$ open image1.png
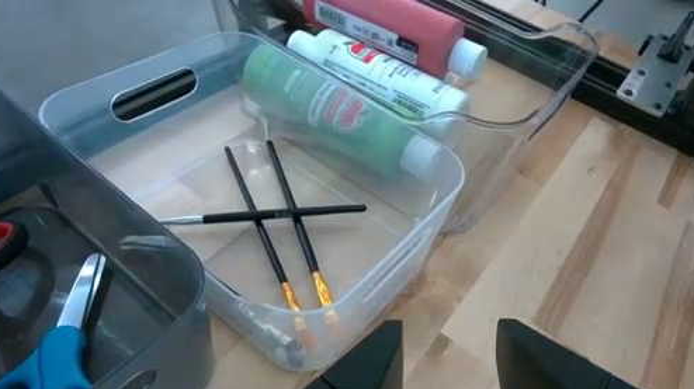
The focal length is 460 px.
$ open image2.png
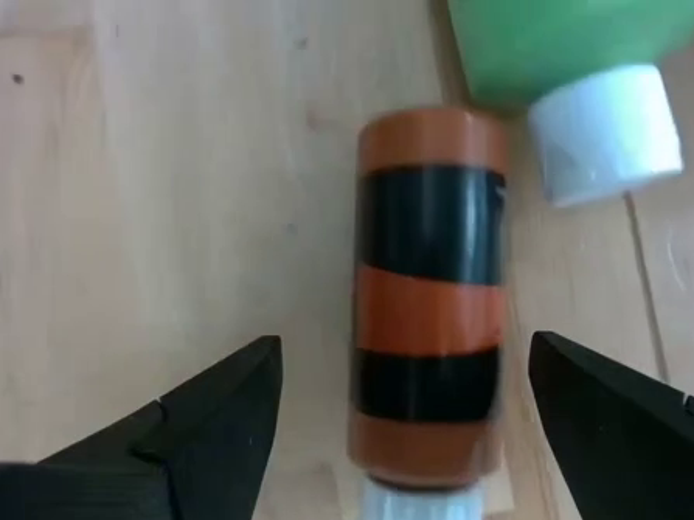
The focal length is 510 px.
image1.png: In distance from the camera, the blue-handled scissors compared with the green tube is closer.
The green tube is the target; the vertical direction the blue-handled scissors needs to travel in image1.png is up.
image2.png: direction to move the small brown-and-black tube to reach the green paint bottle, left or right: right
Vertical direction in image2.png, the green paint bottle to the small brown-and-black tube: down.
